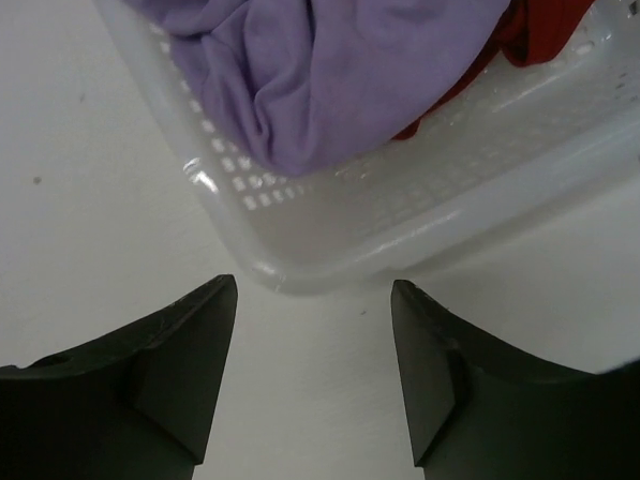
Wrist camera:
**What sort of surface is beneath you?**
A plain, whitish surface

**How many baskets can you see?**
One

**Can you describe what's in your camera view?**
Purple and red cloth lies in a white plastic basket with small holes, with two dark gripper fingers in the foreground.

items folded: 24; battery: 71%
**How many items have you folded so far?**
24 items

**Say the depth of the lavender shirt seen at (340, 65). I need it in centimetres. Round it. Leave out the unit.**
18

